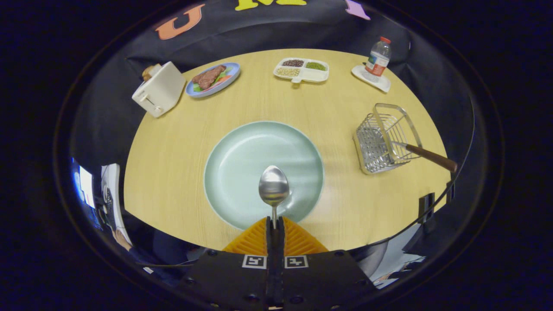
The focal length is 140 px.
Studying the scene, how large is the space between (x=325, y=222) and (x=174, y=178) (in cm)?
34.5

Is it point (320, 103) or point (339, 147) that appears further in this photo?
point (320, 103)

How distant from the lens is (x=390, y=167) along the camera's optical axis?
17.3 centimetres

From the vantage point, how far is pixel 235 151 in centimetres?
25.6

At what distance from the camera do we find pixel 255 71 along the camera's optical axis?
37.5 centimetres

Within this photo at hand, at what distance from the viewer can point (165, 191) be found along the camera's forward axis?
0.253 meters

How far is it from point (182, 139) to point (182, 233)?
270 millimetres

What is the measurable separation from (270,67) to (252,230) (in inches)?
20.00

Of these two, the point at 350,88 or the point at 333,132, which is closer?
the point at 333,132

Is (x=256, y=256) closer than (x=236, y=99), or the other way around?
(x=256, y=256)

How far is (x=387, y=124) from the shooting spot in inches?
9.92

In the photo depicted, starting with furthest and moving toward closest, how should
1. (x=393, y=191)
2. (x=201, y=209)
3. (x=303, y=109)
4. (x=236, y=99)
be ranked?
(x=236, y=99)
(x=303, y=109)
(x=201, y=209)
(x=393, y=191)

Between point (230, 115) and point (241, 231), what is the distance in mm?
288

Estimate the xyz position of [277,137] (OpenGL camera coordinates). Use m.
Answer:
(-0.006, 0.045, -0.257)

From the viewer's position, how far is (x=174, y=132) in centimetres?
31.3

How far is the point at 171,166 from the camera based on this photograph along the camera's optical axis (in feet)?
0.903

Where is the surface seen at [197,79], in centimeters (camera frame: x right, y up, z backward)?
(-29.4, 32.0, -34.5)

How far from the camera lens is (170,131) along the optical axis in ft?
1.044

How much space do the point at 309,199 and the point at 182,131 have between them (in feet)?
1.207

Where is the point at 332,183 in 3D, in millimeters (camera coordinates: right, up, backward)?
(89, -50, -224)

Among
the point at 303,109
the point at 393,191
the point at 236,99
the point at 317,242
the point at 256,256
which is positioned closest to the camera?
the point at 256,256

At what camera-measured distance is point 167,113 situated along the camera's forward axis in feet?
1.164

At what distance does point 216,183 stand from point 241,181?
0.158ft
